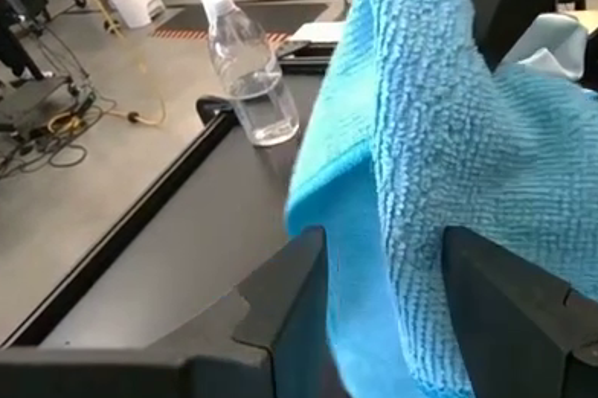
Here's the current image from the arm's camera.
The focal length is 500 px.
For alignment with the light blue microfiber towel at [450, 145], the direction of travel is right.
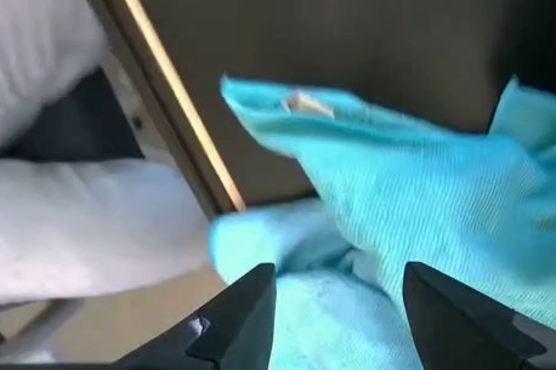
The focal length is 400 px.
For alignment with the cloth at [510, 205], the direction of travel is right.
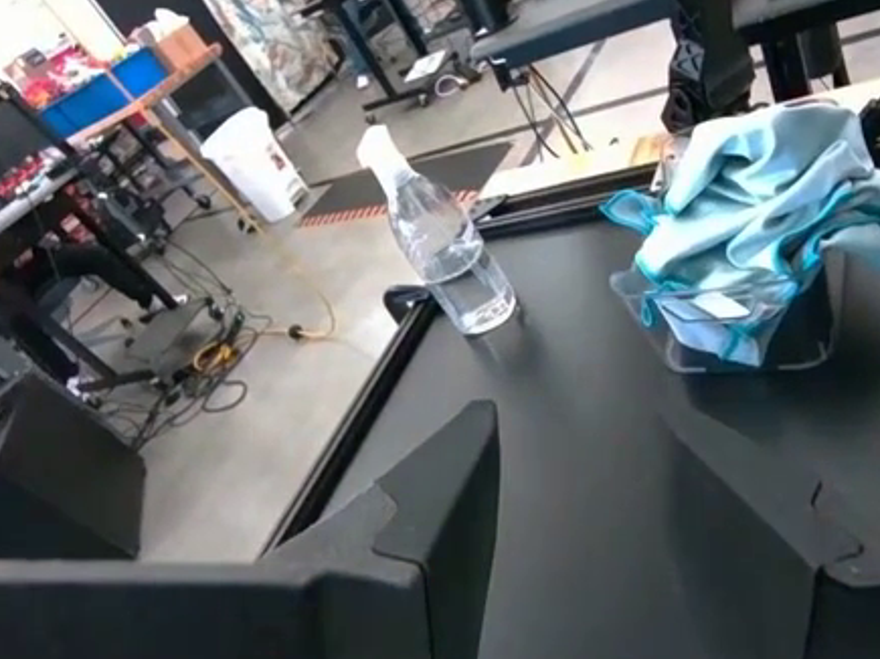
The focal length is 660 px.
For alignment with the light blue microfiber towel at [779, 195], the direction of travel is right.
